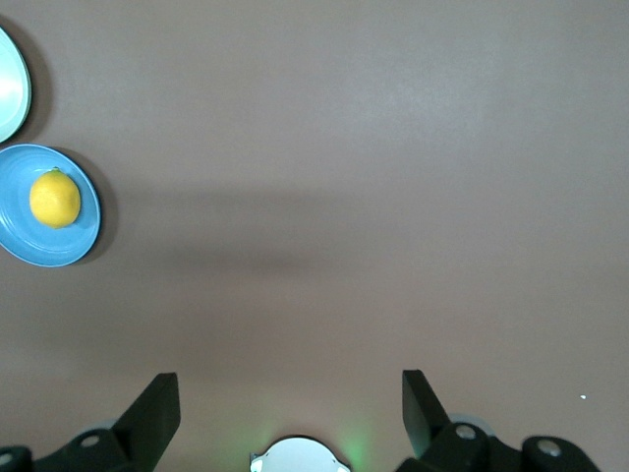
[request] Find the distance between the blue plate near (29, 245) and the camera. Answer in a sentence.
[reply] By my estimate, the blue plate near (29, 245) is 63.0 centimetres from the camera.
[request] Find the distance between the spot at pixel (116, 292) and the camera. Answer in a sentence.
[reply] By my estimate, the spot at pixel (116, 292) is 65.3 centimetres from the camera.
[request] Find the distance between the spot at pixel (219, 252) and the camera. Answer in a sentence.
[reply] By my estimate, the spot at pixel (219, 252) is 62.0 centimetres from the camera.
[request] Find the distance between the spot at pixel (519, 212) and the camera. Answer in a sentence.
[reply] By my estimate, the spot at pixel (519, 212) is 56.9 centimetres from the camera.
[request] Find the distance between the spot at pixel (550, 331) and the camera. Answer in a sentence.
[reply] By my estimate, the spot at pixel (550, 331) is 61.0 centimetres from the camera.
